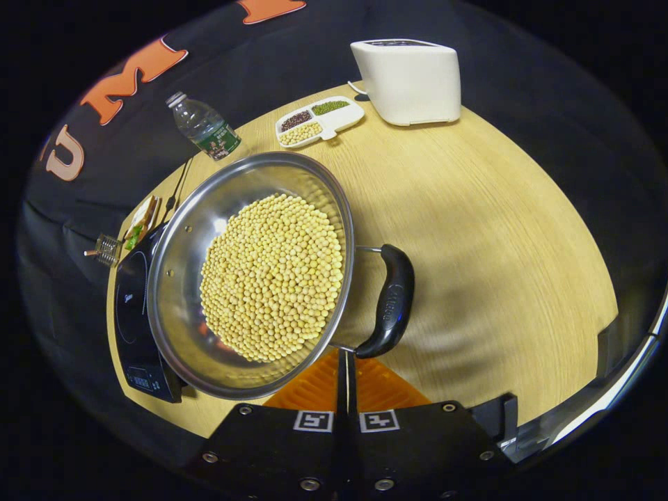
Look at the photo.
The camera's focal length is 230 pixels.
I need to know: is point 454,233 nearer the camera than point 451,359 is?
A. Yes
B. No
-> B
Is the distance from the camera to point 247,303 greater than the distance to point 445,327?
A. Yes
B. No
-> A
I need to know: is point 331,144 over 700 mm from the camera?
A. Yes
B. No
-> B
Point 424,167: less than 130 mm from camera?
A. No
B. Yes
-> A
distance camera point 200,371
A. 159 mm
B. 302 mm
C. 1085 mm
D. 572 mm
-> A
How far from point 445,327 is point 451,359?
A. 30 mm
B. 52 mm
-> A
